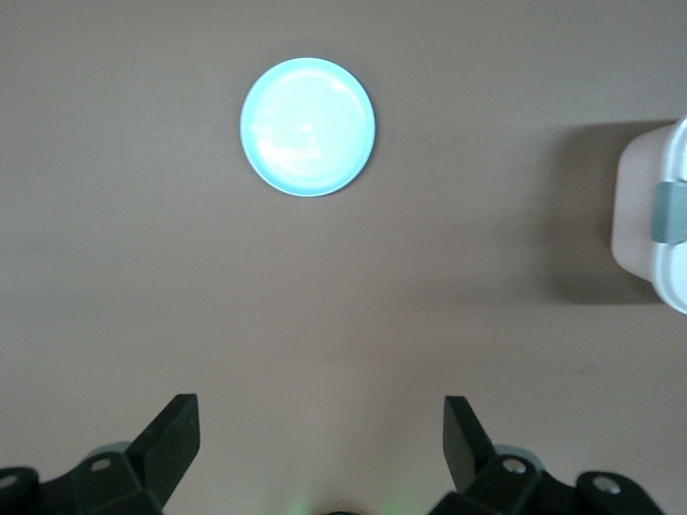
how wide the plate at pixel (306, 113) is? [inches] 7.4 inches
